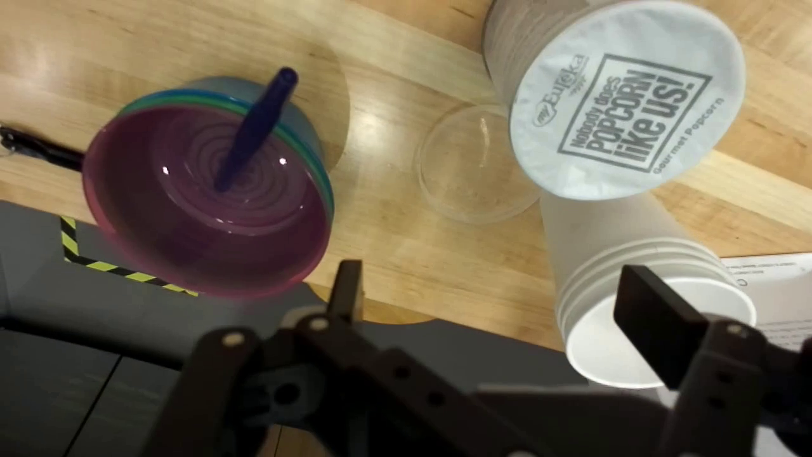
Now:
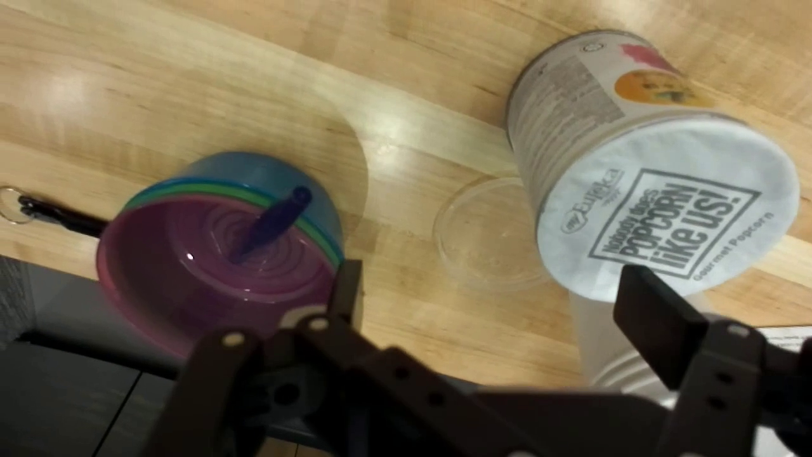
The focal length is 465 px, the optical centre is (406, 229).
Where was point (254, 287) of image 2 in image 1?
[238, 220]
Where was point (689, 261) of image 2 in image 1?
[650, 154]
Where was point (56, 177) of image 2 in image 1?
[36, 107]
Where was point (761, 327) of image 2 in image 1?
[723, 259]
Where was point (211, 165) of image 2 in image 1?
[196, 84]
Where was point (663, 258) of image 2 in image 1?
[626, 151]
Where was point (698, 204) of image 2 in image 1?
[656, 92]
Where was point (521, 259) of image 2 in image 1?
[498, 192]
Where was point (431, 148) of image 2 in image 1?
[411, 74]
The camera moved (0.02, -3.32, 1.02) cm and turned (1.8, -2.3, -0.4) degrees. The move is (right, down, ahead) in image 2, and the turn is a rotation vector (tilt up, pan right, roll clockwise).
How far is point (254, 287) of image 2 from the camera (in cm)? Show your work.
Match in image 1: (238, 220)
Lens distortion: small
Without the rotation = (238, 220) rotated by (-1.8, 2.3, 0.4) degrees = (259, 234)
Shift in y = 234 - 287 = -53 px
Pixels from centre = 234 - 229 = 5 px
Depth = (focal length · move down - pixels from centre · move ahead) / shift = (465 · (-3.32) - 5 · 1.02) / (-53) = (-1543.8 - 5.1) / (-53) = -1548.9 / (-53) = 29.2 cm
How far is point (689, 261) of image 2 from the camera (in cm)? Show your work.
Match in image 1: (650, 154)
Lens distortion: small
Without the rotation = (650, 154) rotated by (-1.8, 2.3, 0.4) degrees = (674, 169)
Shift in y = 169 - 261 = -92 px
Pixels from centre = 169 - 229 = -60 px
Depth = (focal length · move down - pixels from centre · move ahead) / shift = (465 · (-3.32) - (-60) · 1.02) / (-92) = (-1543.8 - (-61.2)) / (-92) = -1482.6 / (-92) = 16.1 cm
